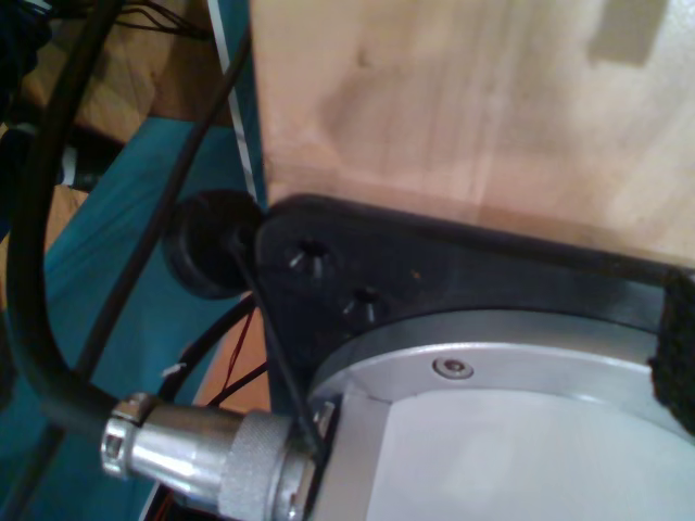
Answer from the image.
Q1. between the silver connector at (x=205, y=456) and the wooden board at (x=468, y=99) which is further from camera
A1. That would be the silver connector.

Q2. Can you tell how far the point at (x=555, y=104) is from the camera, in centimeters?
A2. Roughly 10.4 cm from the viewpoint.

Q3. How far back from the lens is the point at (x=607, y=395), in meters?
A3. About 0.133 m.

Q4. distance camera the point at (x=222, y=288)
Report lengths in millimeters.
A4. Estimated at 147 mm.

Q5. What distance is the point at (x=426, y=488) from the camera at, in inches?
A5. The depth is 5.0 in.

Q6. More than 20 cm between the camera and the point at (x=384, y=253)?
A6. no

